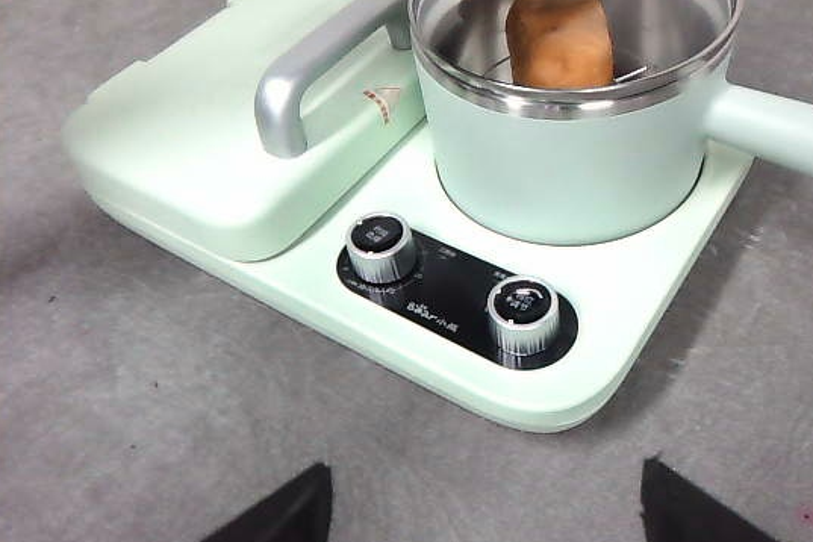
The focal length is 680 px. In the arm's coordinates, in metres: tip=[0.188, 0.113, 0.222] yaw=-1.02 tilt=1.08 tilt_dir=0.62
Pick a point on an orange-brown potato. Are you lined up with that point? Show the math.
Orange-brown potato: at (560, 40)
Spot straight below the gripper: below the picture
Error right in the picture ≈ 0.027 m
Error up in the picture ≈ 0.257 m
Picture right, in the arm's axes = (cos(yaw), sin(yaw)) = (cos(-1.02), sin(-1.02)) = (0.523, -0.852)
Picture up, in the arm's axes = (-sin(yaw), cos(yaw)) = (0.852, 0.523)
Move = error right × picture right + error up × picture up = 0.027 × (0.523, -0.852) + 0.257 × (0.852, 0.523) = (0.233, 0.111) m
Goal = tip + move = (0.188, 0.113) + (0.233, 0.111) = (0.421, 0.224) m
Distance to move = √(0.233² + 0.111²) = 0.258 m
Lined up (within 0.02 m)? 0.258 ≥ 0.02, so no
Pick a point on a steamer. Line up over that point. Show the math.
Steamer: at (570, 162)
Spot straight below the gripper: below the picture
Error right in the picture ≈ 0.027 m
Error up in the picture ≈ 0.199 m
Picture right, in the arm's axes = (cos(yaw), sin(yaw)) = (cos(-1.02), sin(-1.02)) = (0.523, -0.852)
Picture up, in the arm's axes = (-sin(yaw), cos(yaw)) = (0.852, 0.523)
Move = error right × picture right + error up × picture up = 0.027 × (0.523, -0.852) + 0.199 × (0.852, 0.523) = (0.184, 0.081) m
Goal = tip + move = (0.188, 0.113) + (0.184, 0.081) = (0.372, 0.194) m
Distance to move = √(0.184² + 0.081²) = 0.201 m
Lined up to begin with (within 0.02 m)? 0.201 ≥ 0.02, so no
